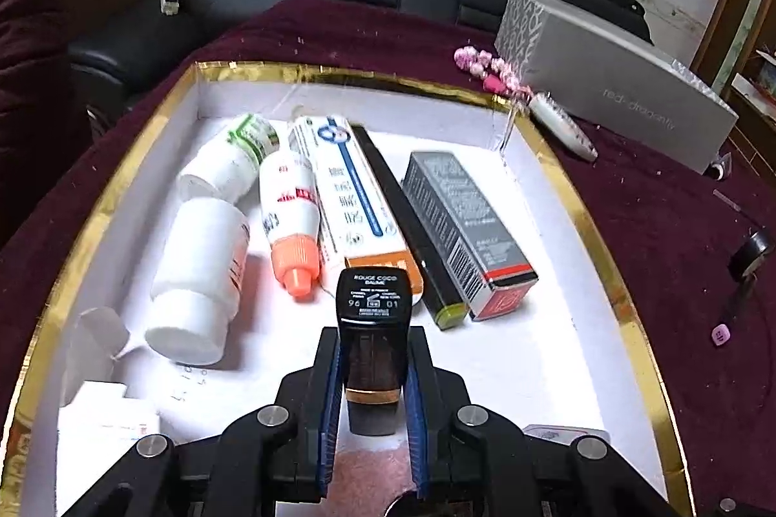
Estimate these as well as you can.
- Give me the width of the orange cap located at column 296, row 253, please. Use millimetres.
- 19 mm
- Any idea how far the grey cardboard box located at column 605, row 76 is from the orange cap located at column 296, row 253 (millimetres)?
- 358 mm
